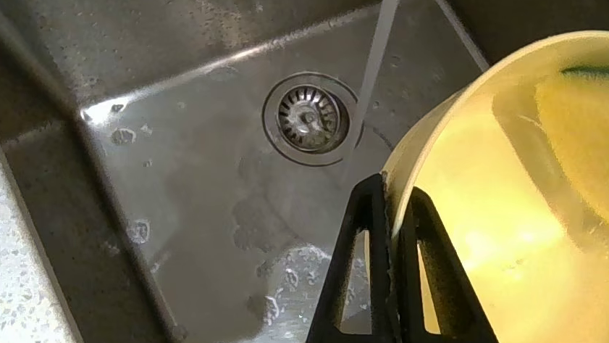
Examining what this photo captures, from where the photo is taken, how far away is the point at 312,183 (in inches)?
21.13

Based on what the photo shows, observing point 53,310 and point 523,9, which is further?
point 523,9

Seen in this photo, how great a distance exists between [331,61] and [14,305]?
0.438 m

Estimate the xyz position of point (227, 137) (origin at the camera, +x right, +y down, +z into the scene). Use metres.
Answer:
(-0.085, -0.037, 0.550)

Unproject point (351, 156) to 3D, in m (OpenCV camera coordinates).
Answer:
(0.056, -0.017, 0.552)

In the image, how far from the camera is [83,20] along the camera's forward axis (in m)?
0.441

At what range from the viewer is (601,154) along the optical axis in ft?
0.492

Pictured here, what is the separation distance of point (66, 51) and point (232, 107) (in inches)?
6.82

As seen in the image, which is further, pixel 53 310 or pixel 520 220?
pixel 53 310

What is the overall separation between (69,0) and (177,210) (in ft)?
0.697

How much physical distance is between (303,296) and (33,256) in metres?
0.275

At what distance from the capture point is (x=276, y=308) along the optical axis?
0.478m

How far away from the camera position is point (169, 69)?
552 mm

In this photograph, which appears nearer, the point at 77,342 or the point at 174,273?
the point at 77,342

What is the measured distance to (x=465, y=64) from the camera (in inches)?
23.80

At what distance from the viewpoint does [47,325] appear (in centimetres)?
25.6

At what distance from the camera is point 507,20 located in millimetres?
545
